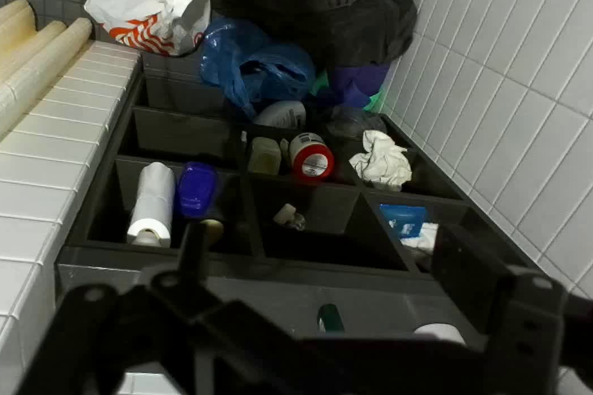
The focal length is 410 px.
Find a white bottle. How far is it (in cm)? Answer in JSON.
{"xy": [153, 201], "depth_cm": 66.3}
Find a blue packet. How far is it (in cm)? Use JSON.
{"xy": [403, 219], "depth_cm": 85.1}
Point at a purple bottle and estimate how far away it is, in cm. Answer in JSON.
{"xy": [197, 189], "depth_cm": 77.4}
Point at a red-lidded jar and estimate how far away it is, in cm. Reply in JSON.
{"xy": [312, 158], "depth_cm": 97.3}
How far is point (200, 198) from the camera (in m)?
0.769
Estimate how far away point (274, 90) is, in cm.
115.3
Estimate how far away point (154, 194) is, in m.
0.679
